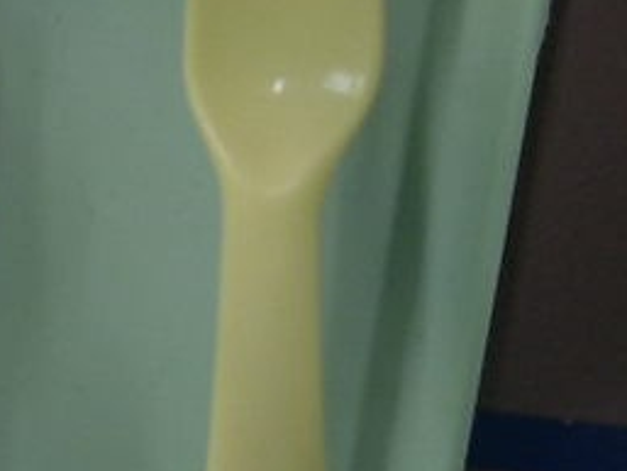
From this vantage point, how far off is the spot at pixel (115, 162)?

0.179 m

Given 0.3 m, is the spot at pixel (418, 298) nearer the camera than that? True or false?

True

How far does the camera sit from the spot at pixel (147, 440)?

0.180 m

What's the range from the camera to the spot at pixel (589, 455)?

0.192 m

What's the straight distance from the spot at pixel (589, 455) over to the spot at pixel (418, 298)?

0.039 m

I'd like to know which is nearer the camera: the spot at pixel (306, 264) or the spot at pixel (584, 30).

The spot at pixel (306, 264)

